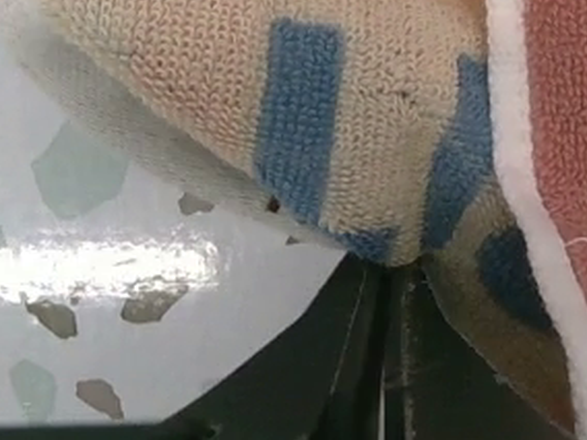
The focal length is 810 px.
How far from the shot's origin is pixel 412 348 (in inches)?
3.92

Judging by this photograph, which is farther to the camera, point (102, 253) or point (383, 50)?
point (102, 253)

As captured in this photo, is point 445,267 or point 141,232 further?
point 141,232

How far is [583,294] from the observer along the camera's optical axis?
0.115 meters

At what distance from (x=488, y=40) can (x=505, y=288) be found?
41 millimetres

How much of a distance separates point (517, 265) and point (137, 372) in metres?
0.077

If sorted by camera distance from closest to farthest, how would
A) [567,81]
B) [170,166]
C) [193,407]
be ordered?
[193,407] → [567,81] → [170,166]

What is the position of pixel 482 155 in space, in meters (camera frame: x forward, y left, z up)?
(0.122, -0.029, 0.010)

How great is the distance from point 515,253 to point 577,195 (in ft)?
0.048

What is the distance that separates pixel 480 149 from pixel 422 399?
0.050 meters

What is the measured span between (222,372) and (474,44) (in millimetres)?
81

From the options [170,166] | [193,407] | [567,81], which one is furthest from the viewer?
[170,166]

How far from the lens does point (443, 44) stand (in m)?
0.119

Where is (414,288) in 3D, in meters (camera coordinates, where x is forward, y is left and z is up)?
(0.124, -0.019, -0.010)

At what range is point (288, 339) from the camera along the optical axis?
10.6cm

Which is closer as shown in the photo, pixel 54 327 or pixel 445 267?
pixel 445 267

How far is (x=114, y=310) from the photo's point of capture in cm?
16.1

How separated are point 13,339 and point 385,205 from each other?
0.080 m

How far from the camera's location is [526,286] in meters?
0.129

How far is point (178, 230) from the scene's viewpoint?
156 mm

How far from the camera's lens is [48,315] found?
163 mm

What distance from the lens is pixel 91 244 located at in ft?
0.519

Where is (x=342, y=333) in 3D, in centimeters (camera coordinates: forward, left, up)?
(10.6, -0.7, -1.5)
